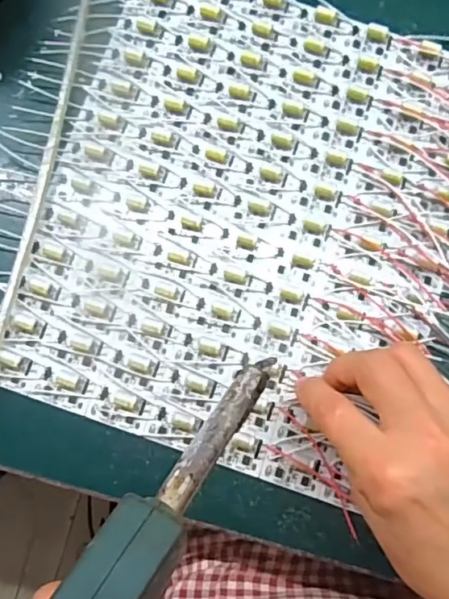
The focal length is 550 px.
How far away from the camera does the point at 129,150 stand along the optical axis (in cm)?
34.0

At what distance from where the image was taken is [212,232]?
1.097 feet

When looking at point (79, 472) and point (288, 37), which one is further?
point (288, 37)

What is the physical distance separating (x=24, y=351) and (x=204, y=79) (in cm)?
20.1

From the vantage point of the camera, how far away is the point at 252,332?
1.061 ft

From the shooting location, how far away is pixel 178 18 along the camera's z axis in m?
0.358

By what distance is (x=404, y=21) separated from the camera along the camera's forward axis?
0.369 m

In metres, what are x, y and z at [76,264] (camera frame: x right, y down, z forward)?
(-0.089, -0.021, 0.328)

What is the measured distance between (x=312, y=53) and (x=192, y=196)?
12.2cm

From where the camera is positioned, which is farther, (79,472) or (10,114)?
(10,114)

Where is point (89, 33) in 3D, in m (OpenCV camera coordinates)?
(-0.086, -0.168, 0.353)

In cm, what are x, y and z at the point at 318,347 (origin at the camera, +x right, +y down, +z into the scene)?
(5.4, 2.8, 32.3)

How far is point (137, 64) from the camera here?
35.1 cm

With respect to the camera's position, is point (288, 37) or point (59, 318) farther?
point (288, 37)

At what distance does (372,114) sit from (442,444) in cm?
21.6

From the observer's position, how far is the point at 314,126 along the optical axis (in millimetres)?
351

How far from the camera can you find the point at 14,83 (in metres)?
0.346

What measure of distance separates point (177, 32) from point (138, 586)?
31.9cm

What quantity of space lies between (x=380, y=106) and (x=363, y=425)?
209mm

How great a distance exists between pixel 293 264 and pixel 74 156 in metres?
0.149

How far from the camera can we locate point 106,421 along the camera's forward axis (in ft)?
1.020
